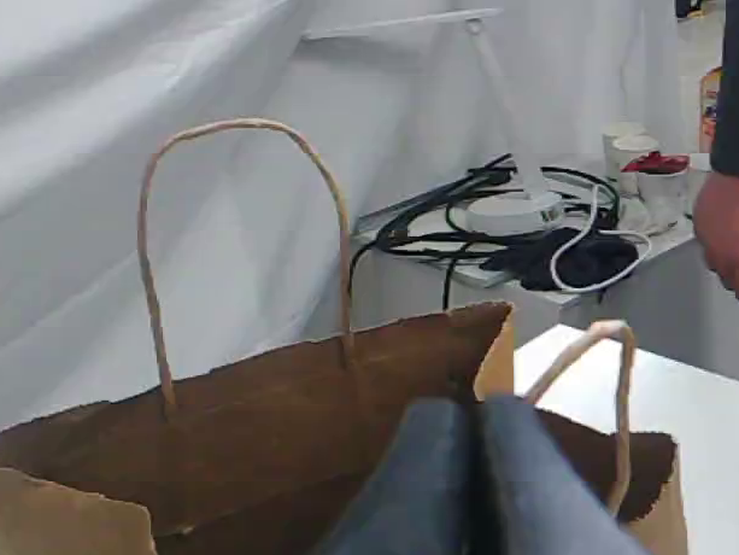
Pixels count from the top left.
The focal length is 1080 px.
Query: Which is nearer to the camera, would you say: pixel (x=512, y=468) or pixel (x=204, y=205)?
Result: pixel (x=512, y=468)
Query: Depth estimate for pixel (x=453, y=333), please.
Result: 17.9 inches
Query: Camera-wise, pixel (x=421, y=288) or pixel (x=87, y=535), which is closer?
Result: pixel (x=87, y=535)
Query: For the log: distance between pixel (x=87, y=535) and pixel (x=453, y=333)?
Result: 6.5 inches
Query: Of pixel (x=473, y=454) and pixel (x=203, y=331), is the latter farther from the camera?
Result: yep
